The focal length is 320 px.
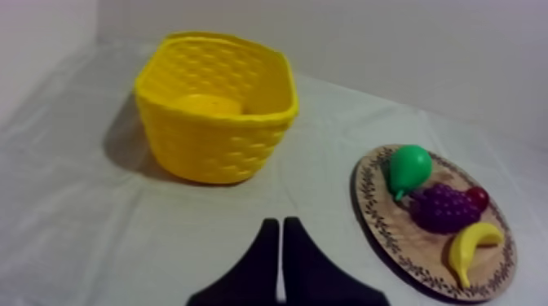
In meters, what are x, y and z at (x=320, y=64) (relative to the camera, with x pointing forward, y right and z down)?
(0.681, 0.104, -0.205)

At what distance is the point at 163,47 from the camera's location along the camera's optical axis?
0.405 meters

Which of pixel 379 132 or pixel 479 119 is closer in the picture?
pixel 379 132

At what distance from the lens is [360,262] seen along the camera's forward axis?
334 mm

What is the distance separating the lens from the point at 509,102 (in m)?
0.681

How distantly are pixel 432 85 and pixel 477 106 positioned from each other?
0.160 m

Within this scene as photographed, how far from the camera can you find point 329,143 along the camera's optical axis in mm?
509

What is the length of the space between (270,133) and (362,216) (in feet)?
0.552

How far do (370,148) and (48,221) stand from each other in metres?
0.487

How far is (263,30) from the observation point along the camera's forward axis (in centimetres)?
63.7

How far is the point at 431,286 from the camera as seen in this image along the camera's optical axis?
0.312 m

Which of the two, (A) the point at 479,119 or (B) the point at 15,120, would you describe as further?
(A) the point at 479,119

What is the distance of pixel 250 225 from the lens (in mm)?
346

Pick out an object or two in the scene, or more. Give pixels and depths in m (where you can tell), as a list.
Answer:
- basket [215, 115]
- grapes [444, 207]: 0.385 m

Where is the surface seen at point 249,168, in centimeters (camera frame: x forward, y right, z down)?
(36.4, -2.7, 1.4)

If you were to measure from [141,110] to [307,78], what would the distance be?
1.504 feet

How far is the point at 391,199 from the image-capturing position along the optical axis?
42.5cm

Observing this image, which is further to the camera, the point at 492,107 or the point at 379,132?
the point at 492,107
